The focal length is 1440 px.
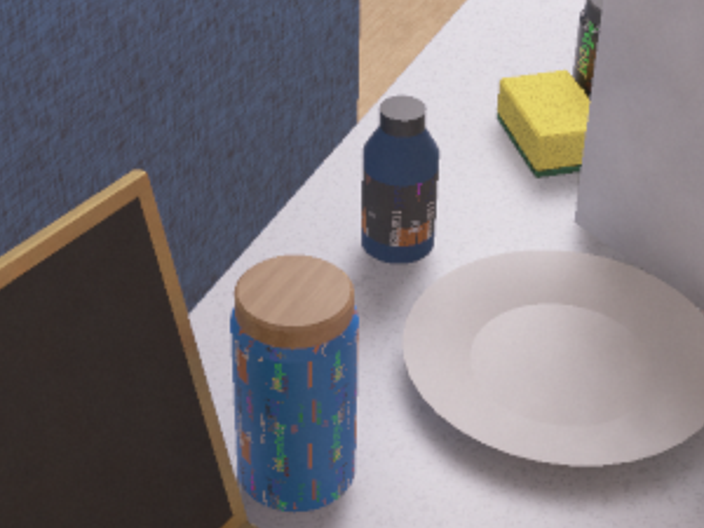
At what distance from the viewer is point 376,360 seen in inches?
34.98

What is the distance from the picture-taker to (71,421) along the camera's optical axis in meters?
0.66

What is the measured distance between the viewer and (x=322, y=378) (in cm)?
72.7

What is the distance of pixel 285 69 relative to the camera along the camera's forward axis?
5.253 feet

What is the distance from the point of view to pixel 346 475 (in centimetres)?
78.7

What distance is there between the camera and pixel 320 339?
714 millimetres

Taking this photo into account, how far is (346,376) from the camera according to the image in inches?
29.13

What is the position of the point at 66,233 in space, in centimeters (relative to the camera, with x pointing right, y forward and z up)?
(-12.7, 63.8, 1.4)

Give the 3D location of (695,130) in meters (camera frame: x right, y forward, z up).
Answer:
(0.208, 0.874, 0.081)

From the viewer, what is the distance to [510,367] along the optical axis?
0.88m

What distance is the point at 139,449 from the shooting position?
69.7cm

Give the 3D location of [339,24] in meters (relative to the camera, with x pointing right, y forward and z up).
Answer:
(-0.015, 1.706, 0.285)
